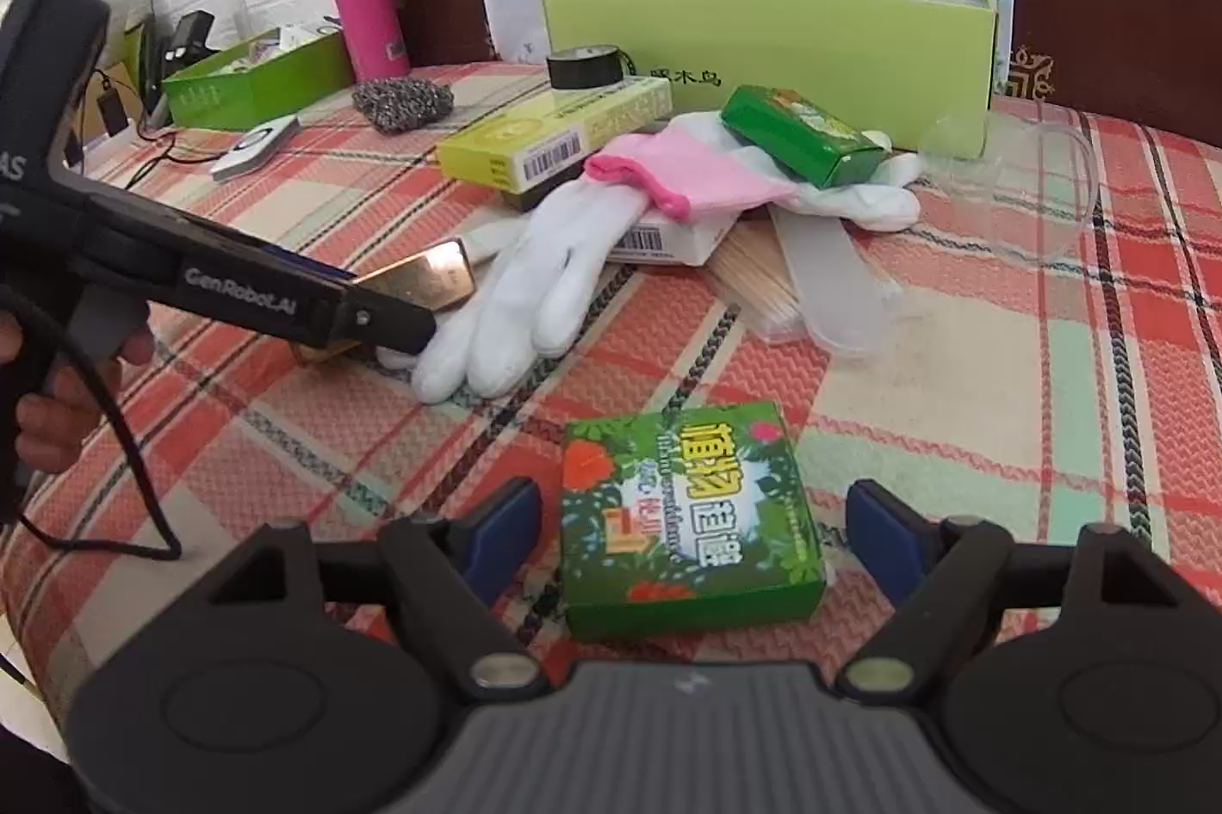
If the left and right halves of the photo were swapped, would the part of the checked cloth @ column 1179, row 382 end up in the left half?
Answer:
yes
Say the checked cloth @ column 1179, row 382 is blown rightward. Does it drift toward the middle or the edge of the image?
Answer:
the edge
